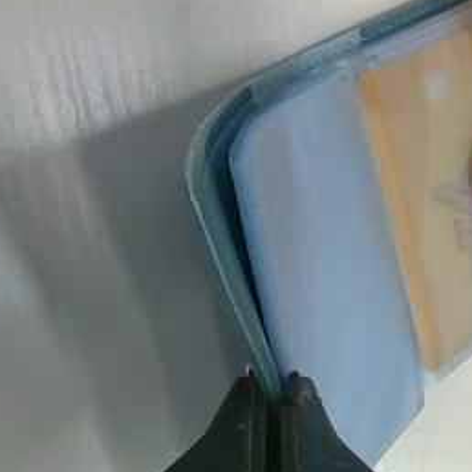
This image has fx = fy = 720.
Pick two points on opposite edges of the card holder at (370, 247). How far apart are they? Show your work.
Real span ≈ 9.5 cm
Opposite edges: (326, 42), (452, 366)
Span in the image = √((452 − 326)² + (366 − 42)²) = 348 px
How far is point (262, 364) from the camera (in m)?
0.140
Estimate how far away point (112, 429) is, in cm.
15.4
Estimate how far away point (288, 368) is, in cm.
14.7
